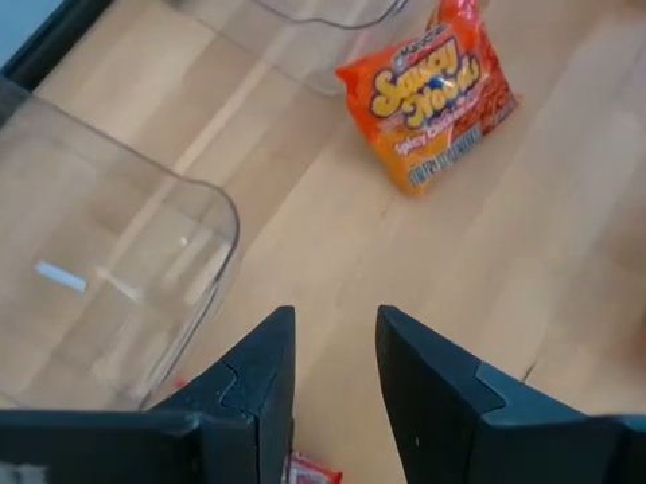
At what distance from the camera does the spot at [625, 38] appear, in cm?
42.3cm
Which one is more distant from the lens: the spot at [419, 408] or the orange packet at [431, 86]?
the orange packet at [431, 86]
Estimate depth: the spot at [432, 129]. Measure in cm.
33.9cm
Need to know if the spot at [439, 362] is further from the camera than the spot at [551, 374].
no
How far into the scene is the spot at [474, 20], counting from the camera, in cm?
33.5cm
